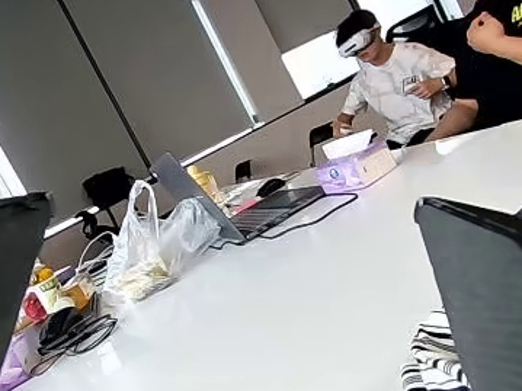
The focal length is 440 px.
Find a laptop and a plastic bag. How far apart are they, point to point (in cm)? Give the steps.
Laptop: at (188, 186), depth: about 96.4 cm
Plastic bag: at (154, 250), depth: about 90.1 cm
Offset across the image: about 14.5 cm
Depth offset = 96.4 - 90.1 = 6.3 cm
Total distance = sqrt(offset across the image^2 + depth offset^2) = sqrt(14.5^2 + 6.3^2) = 15.8 cm
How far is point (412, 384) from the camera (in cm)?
29.5
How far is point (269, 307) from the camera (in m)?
0.545
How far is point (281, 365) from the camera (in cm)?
40.4
